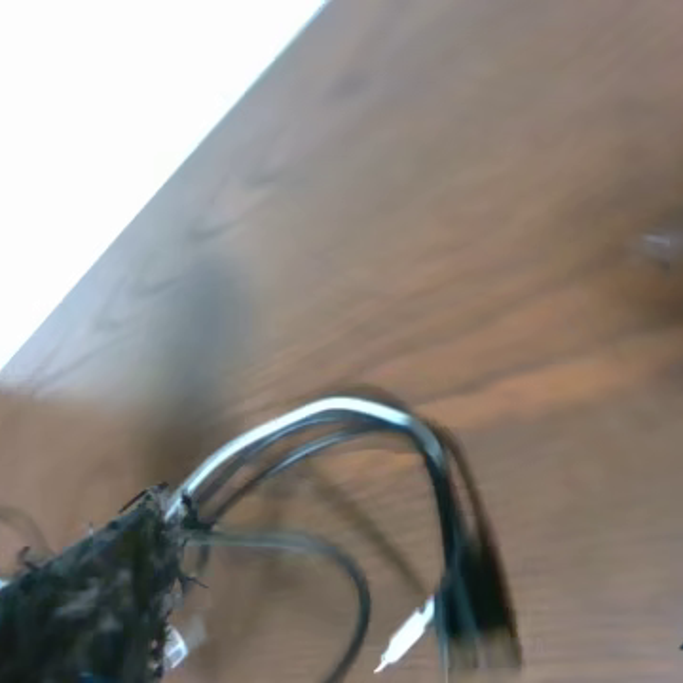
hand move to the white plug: left: 5 mm, down: 131 mm, forward: 96 mm
